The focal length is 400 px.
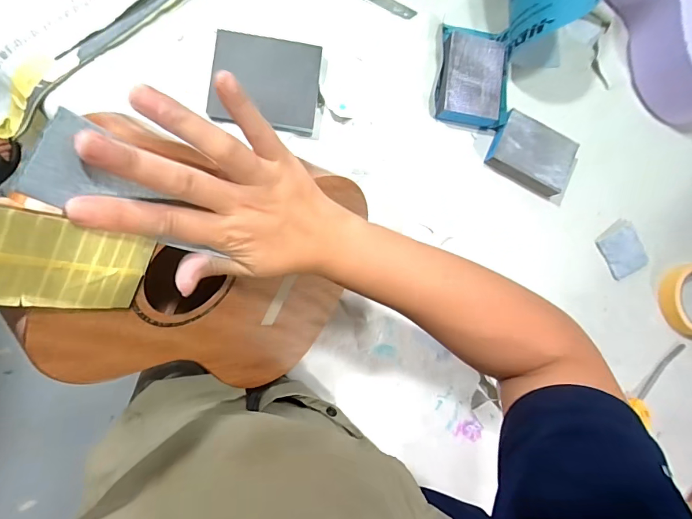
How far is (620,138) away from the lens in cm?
54.0

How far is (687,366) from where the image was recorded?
522 millimetres

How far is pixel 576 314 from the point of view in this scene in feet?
1.70

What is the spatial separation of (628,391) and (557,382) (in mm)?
333

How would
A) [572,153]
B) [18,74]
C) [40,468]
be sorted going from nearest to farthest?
[18,74]
[572,153]
[40,468]

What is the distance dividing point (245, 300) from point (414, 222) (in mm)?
252

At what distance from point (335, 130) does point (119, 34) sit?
258 millimetres

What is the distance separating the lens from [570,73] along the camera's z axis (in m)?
0.53

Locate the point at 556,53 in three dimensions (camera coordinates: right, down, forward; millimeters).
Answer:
(279, -273, 528)

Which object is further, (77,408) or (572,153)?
(77,408)

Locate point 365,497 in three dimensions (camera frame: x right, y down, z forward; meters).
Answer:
(0.010, 0.122, 0.204)

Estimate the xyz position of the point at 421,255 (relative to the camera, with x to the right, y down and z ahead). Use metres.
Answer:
(0.053, -0.003, 0.278)

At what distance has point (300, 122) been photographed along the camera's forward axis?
46.2 cm

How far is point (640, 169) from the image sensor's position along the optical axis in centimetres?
54.2

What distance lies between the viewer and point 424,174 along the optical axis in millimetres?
488

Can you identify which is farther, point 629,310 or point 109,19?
point 629,310

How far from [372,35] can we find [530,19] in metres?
0.18

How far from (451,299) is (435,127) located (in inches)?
11.39

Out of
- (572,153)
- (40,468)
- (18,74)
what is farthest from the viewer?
(40,468)

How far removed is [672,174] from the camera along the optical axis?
1.799ft

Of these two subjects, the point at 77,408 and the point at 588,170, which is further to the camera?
the point at 77,408

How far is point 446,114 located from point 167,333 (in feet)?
1.29

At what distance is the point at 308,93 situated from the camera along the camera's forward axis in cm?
45.8
